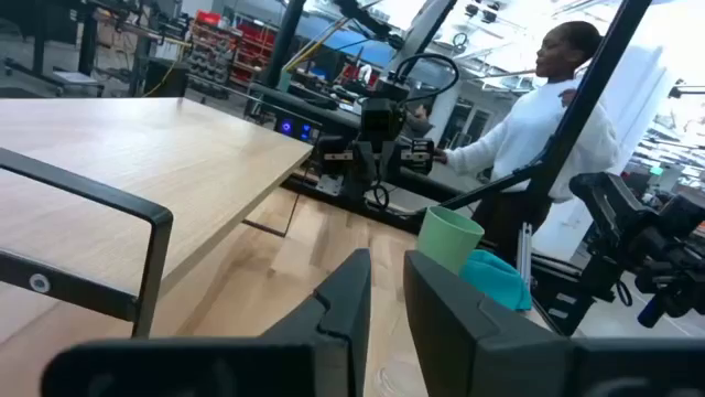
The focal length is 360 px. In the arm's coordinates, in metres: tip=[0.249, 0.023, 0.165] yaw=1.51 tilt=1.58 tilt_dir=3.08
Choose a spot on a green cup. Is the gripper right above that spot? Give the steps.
Green cup: at (451, 238)
Going straight down, the gripper lands: below the image
Offset right in the image ≈ 0.174 m
Offset up in the image ≈ 0.367 m
Image right, in the arm's axes = (cos(yaw), sin(yaw)) = (cos(1.51), sin(1.51)) = (0.061, 0.998)
Image up, in the arm's axes = (-sin(yaw), cos(yaw)) = (-0.998, 0.061)
Move = offset right · image right + offset up · image up = 0.174 · (0.061, 0.998) + 0.367 · (-0.998, 0.061) = (-0.356, 0.196) m
Goal = tip + move = (0.249, 0.023) + (-0.356, 0.196) = (-0.107, 0.219) m
Distance to move = √((-0.356)² + 0.196²) = 0.406 m
Lined up (within 0.02 m)? 0.406 ≥ 0.02, so no
